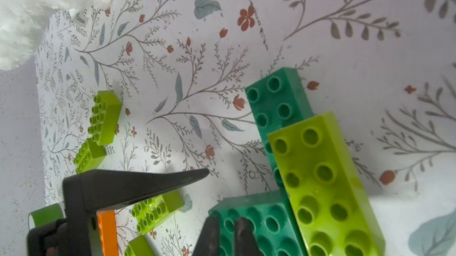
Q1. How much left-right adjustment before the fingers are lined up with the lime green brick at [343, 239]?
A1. right: 0.051 m

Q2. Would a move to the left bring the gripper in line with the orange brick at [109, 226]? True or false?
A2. true

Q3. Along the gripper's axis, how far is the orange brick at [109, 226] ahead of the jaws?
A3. approx. 0.151 m

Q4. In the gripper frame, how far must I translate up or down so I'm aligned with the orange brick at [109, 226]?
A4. down: 0.204 m

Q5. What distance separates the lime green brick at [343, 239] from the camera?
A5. approx. 0.099 m

